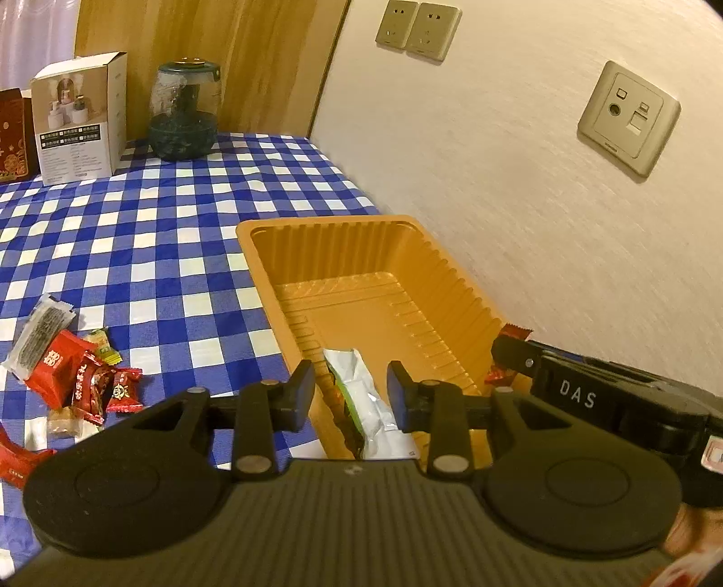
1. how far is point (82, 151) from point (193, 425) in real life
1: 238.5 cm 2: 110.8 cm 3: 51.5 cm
3
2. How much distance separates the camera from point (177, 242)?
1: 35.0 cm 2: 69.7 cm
1
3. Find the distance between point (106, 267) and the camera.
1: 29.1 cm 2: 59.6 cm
1
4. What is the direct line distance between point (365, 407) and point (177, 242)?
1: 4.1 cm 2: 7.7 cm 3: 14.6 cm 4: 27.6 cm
4
